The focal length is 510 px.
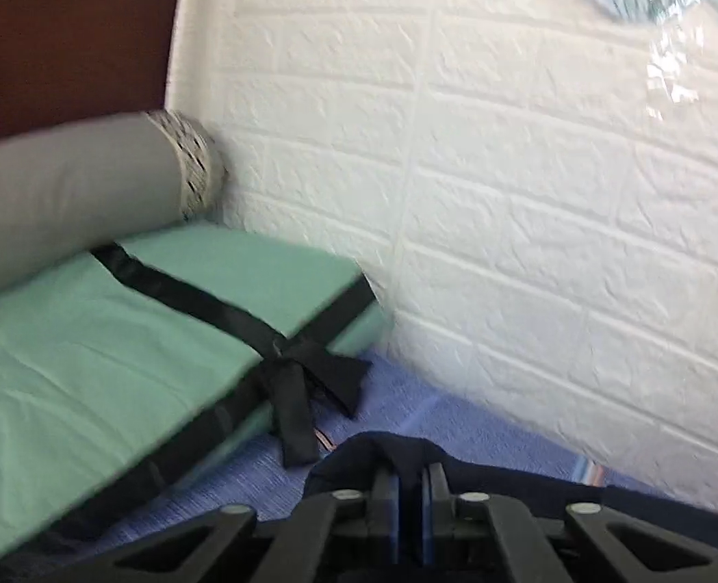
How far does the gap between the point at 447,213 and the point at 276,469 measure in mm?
277

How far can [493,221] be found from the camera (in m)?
0.450

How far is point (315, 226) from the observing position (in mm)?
573

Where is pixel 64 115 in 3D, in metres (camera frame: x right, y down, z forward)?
(-0.379, -0.234, 0.554)

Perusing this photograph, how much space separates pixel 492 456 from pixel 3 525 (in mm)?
350

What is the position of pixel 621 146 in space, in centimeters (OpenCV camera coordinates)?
(20.8, -12.2, 36.4)

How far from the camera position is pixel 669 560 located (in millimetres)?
65

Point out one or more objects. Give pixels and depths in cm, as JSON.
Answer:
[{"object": "green mat", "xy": [14, 388], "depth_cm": 32.1}]

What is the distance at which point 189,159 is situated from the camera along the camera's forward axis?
584 mm

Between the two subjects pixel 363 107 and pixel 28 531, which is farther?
pixel 363 107

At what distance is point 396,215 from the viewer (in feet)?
1.670

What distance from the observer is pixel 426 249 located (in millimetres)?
498

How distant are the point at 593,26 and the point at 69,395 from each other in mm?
491

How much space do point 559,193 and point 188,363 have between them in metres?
0.326

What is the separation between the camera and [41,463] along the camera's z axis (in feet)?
0.867

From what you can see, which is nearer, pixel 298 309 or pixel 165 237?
pixel 298 309

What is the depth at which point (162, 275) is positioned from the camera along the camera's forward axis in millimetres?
464

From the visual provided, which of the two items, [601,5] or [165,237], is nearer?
[601,5]
